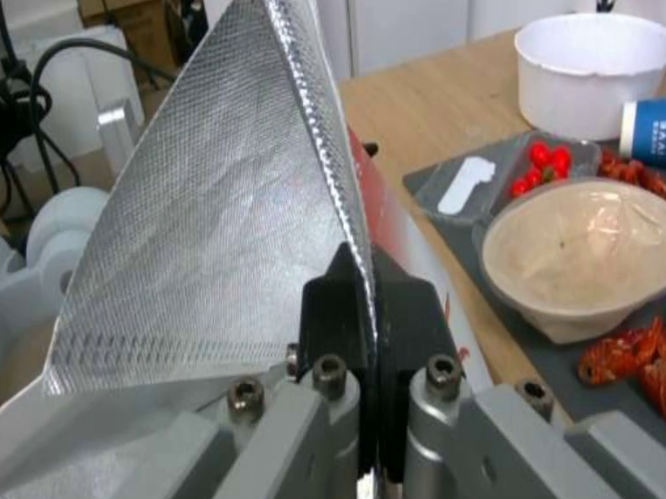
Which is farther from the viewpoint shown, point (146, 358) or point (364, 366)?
point (146, 358)

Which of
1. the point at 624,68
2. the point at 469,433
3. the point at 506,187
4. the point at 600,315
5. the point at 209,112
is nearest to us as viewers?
the point at 469,433

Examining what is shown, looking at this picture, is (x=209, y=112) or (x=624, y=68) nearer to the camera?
(x=209, y=112)

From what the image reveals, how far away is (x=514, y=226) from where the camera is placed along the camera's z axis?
45.4 cm

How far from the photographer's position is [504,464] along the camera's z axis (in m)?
0.072

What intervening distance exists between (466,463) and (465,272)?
17.26 inches

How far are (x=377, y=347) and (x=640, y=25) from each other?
808mm

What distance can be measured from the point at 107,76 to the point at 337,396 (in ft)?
9.711

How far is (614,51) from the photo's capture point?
711 millimetres

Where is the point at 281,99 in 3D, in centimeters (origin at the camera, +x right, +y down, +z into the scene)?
(-1.9, -4.1, 15.4)

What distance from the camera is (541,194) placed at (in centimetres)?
46.8

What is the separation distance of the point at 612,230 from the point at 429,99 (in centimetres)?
41.9

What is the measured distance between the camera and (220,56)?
0.145 meters

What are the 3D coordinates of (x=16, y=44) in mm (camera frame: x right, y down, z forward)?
(-1865, -908, 2447)

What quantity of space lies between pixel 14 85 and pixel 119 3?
45.10 inches

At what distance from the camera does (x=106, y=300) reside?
153 millimetres

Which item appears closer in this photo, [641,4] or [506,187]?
[506,187]

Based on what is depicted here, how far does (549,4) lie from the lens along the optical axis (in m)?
1.092

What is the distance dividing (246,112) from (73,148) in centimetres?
288.8

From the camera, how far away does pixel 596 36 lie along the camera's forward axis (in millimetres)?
729

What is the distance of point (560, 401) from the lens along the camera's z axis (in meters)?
0.381

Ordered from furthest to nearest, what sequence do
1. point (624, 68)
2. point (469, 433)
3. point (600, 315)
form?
1. point (624, 68)
2. point (600, 315)
3. point (469, 433)

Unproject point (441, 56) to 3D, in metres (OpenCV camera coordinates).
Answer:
(0.237, -0.318, 0.936)
